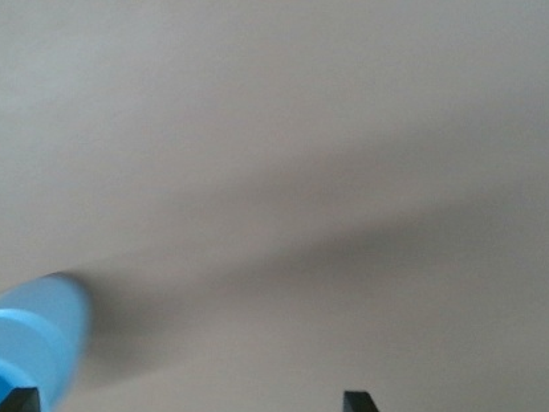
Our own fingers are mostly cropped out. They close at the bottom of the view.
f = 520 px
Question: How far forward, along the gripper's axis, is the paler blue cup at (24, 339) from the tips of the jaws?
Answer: ~129 mm

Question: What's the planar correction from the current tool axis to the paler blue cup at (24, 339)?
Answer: Left: 106 mm, then down: 26 mm

